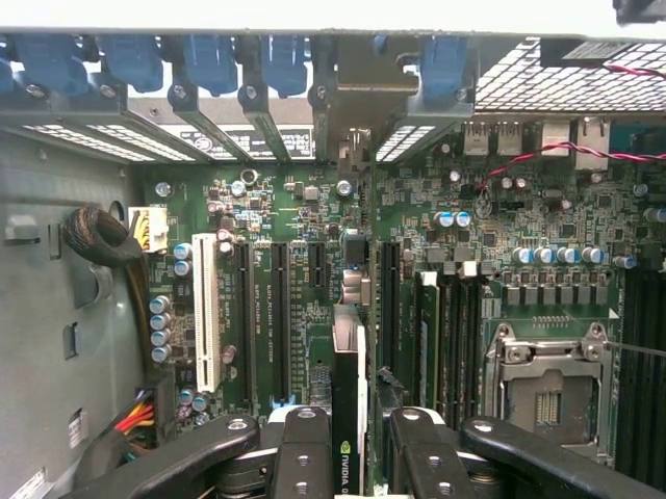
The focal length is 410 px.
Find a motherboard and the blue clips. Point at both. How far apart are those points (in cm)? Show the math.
Motherboard: pixel (313, 208), depth ≈ 22.9 cm
Blue clips: pixel (209, 57), depth ≈ 10.3 cm
Offset in the image plane ≈ 3.2 cm
Depth offset = 22.9 - 10.3 = 12.6 cm
Straight-line distance = √(offset in the image plane² + depth offset²) = √(3.2² + 12.6²) = 13.0 cm
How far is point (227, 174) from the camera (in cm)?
22.7
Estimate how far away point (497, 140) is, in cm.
21.4
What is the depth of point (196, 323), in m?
0.222
